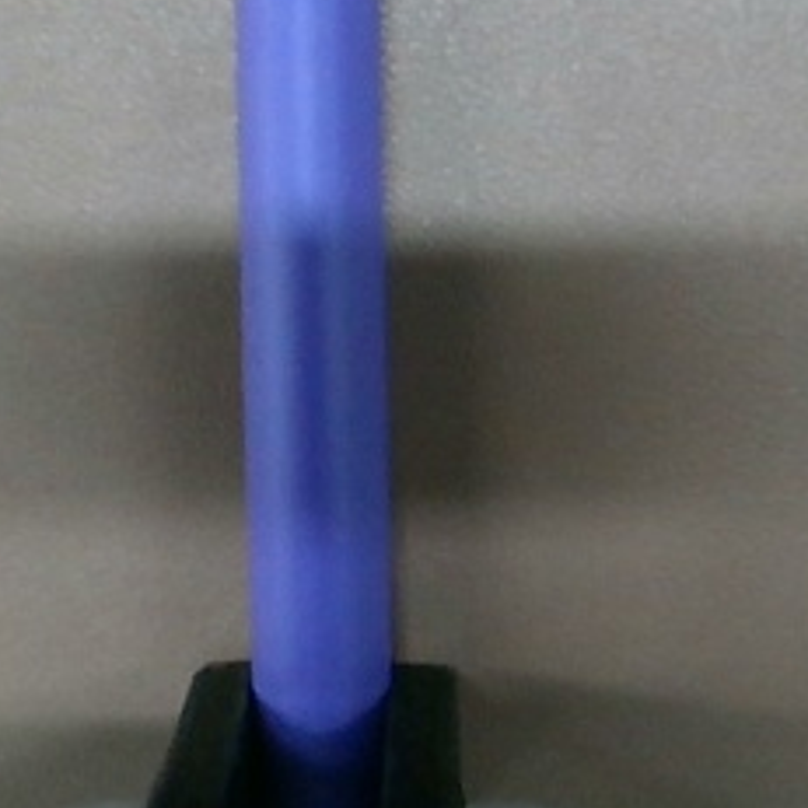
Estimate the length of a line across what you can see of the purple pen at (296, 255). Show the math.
True size ≈ 1.4 cm
Edges: (243, 256), (383, 254)
Size in pixels = √((383 − 243)² + (256 − 254)²) = 140 px
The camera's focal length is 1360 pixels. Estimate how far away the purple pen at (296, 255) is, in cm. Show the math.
Depth = focal length × true size / size in pixels = 1360 × 1.4 / 140 = 13.6 cm
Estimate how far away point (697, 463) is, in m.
0.148
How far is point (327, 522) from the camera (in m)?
0.136
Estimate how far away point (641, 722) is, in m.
0.151
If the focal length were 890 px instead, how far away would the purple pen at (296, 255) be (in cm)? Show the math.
Depth = focal length × true size / size in pixels = 890 × 1.4 / 140 = 8.9 cm
